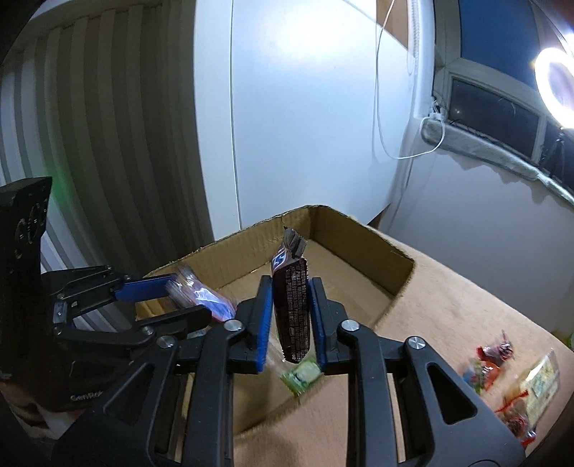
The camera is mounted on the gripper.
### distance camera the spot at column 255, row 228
26.2 centimetres

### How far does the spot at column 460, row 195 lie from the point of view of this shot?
52.6 centimetres

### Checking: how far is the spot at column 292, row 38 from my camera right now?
17.9 centimetres

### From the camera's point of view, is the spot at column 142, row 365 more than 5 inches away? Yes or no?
no

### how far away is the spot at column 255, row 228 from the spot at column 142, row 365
21.7 centimetres

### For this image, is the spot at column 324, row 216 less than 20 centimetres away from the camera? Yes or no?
no

